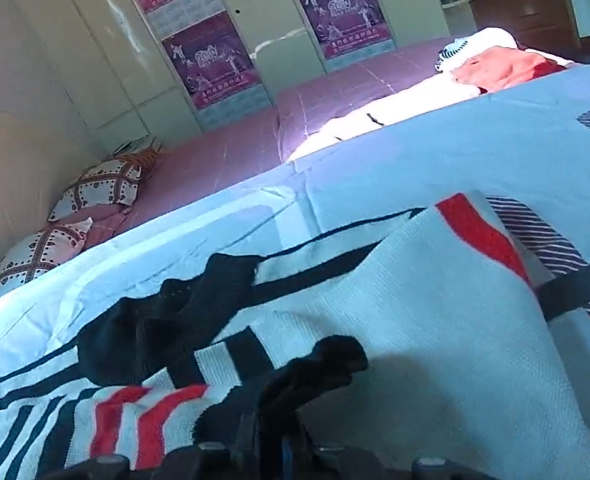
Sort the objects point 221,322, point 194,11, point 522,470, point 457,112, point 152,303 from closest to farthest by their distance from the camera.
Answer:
point 522,470
point 221,322
point 152,303
point 457,112
point 194,11

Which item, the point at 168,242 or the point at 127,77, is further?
the point at 127,77

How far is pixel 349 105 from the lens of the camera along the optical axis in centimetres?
144.1

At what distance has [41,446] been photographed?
23.0 centimetres

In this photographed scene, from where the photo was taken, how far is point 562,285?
0.212 metres

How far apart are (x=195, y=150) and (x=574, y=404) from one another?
1.941 metres

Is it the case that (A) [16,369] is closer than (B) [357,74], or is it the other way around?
(A) [16,369]

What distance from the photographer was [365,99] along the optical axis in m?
1.425

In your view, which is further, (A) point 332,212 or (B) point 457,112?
(B) point 457,112

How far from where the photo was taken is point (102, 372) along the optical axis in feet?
0.977

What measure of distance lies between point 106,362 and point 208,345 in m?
0.085

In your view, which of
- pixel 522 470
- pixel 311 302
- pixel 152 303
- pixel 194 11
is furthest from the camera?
pixel 194 11

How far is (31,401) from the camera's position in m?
0.301

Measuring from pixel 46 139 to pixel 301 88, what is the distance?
1.221 meters

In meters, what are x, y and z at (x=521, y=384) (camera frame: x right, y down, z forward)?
(0.089, 0.052, 0.160)

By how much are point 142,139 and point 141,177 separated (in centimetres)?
82.2

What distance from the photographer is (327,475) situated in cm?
8.9

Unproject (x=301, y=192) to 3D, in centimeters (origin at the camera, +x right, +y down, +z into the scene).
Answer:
(0.6, -4.2, 41.4)

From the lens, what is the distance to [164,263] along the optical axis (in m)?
0.411

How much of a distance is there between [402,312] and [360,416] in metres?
0.059

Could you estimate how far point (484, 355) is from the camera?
17.6cm

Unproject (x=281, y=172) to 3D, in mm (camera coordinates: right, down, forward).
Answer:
(-13, -69, 477)

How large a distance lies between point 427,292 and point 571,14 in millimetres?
3739
